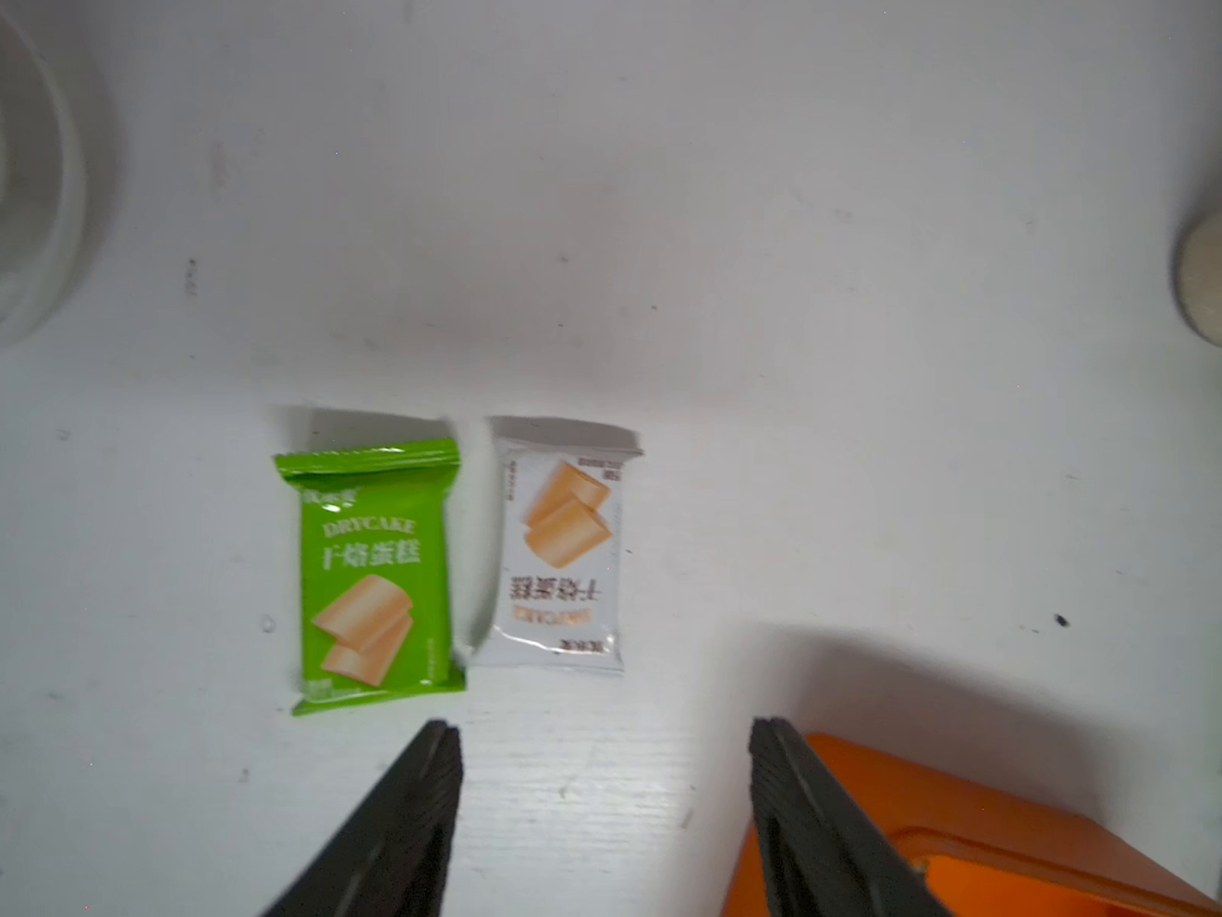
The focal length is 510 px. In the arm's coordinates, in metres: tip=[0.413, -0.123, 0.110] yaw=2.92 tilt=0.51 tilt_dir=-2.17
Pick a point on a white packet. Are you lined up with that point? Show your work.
White packet: pixel (553, 625)
Going straight down, the gripper lands at: (561, 605)
Gap right in the image ≈ -0.003 m
Gap up in the image ≈ -0.006 m
Image right, in the arm's axes = (cos(yaw), sin(yaw)) = (cos(2.92), sin(2.92)) = (-0.976, 0.220)
Image up, in the arm's axes = (-sin(yaw), cos(yaw)) = (-0.220, -0.976)
Move = gap right * image right + gap up * image up = -0.003 * (-0.976, 0.220) + (-0.006) * (-0.220, -0.976) = (0.004, 0.005) m
Target = tip + move = (0.413, -0.123) + (0.004, 0.005) = (0.417, -0.118) m
Length of the move = sqrt(0.004^2 + 0.005^2) = 0.006 m
Lined up (within 0.02 m)? 0.006 < 0.02, so yes
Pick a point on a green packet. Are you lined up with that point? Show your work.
Green packet: pixel (375, 571)
Going straight down, the gripper lands at: (561, 605)
Gap right in the image ≈ -0.061 m
Gap up in the image ≈ 0.014 m
Image right, in the arm's axes = (cos(yaw), sin(yaw)) = (cos(2.92), sin(2.92)) = (-0.976, 0.220)
Image up, in the arm's axes = (-sin(yaw), cos(yaw)) = (-0.220, -0.976)
Move = gap right * image right + gap up * image up = -0.061 * (-0.976, 0.220) + 0.014 * (-0.220, -0.976) = (0.056, -0.027) m
Target = tip + move = (0.413, -0.123) + (0.056, -0.027) = (0.469, -0.150) m
Length of the move = sqrt(0.056^2 + (-0.027)^2) = 0.062 m
Lined up (within 0.02 m)? 0.062 >= 0.02, so no
